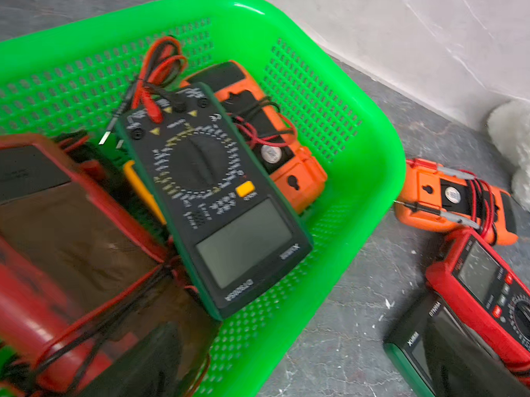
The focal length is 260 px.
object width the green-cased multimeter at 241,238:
3.1 inches
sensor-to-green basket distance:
7.6 inches
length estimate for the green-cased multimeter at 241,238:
6.2 inches
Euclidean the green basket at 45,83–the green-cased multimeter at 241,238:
7.1 inches
